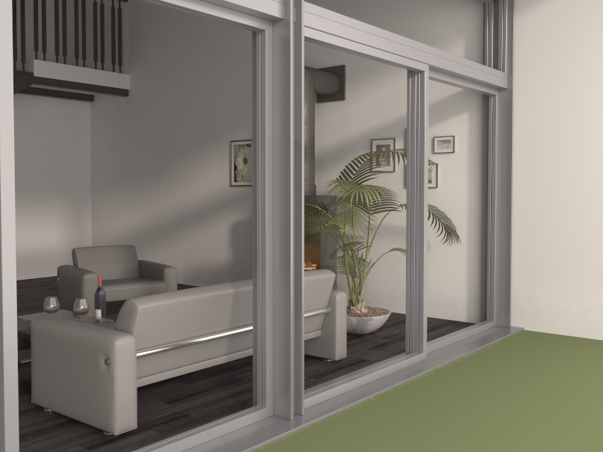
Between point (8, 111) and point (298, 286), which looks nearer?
point (8, 111)

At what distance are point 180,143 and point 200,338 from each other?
18.2ft

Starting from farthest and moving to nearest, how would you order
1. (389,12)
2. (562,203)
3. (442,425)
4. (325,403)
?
(389,12) → (562,203) → (325,403) → (442,425)

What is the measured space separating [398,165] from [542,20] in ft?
6.36

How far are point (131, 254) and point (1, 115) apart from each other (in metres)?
4.65

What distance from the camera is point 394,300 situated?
7.02 m

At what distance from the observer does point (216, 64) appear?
853 cm

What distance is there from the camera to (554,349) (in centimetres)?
542

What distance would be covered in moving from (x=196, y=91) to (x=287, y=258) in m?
5.67

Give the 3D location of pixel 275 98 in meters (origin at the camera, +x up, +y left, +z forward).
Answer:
(0.70, 0.15, 3.64)

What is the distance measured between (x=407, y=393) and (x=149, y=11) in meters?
7.14

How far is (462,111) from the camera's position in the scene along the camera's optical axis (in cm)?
645

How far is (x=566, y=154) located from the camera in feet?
19.3

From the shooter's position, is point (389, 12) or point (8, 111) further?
point (389, 12)

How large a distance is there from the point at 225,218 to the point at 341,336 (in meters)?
3.93

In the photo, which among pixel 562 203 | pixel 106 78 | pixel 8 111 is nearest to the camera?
pixel 8 111

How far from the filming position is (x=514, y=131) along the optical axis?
614 cm

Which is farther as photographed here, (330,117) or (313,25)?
(330,117)

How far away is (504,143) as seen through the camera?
6.11m

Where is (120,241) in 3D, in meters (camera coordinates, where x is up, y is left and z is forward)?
(-0.23, 2.74, 9.96)

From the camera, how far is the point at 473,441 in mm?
3422

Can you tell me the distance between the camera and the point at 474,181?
21.0ft

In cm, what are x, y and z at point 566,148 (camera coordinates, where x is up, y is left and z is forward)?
(69, -233, 586)
